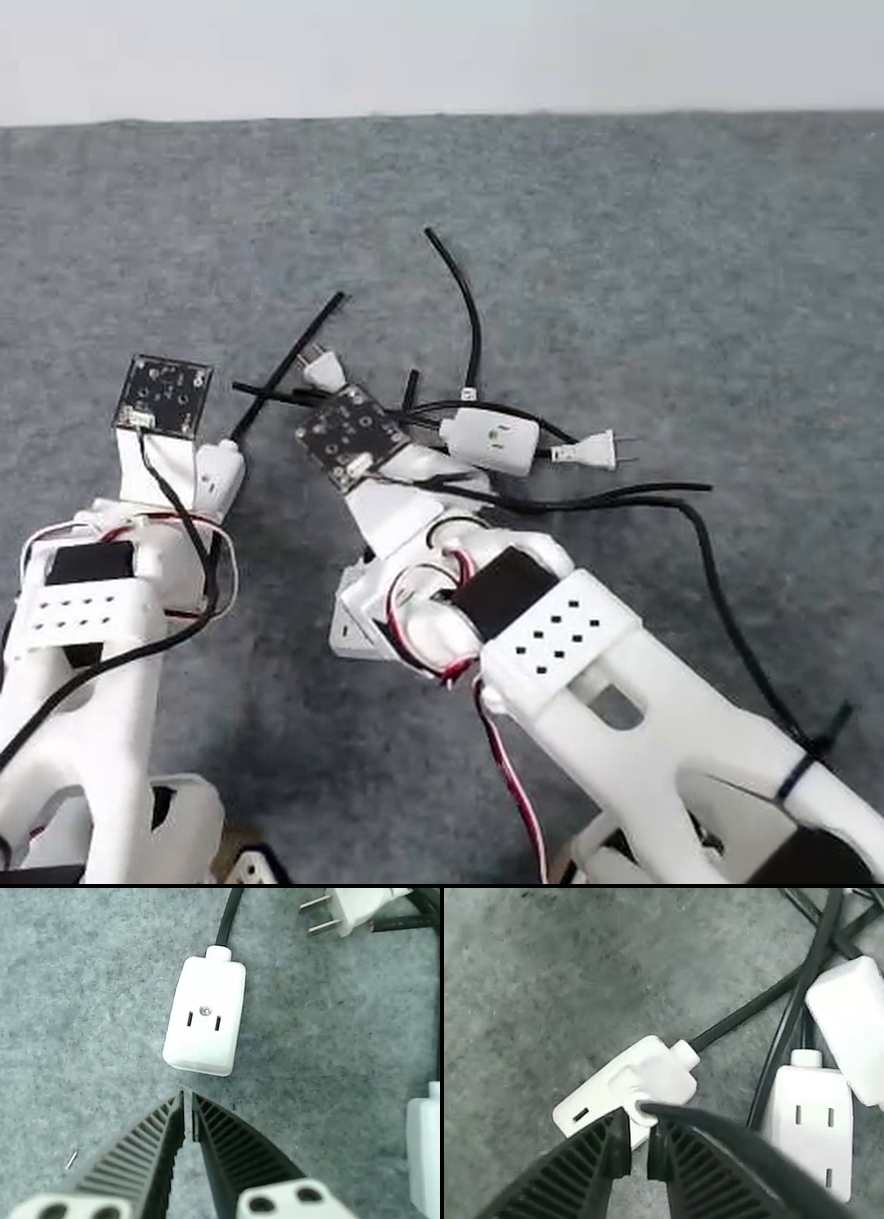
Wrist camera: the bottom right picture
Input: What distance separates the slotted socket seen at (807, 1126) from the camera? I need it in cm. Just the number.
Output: 15.9
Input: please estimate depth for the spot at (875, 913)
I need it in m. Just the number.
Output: 0.172
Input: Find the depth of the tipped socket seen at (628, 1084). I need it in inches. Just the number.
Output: 6.3
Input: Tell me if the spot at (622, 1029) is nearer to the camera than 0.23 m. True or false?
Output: True.
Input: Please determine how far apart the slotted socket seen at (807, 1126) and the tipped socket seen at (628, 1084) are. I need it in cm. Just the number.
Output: 6.7
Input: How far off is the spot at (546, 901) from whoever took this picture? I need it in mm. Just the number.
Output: 182
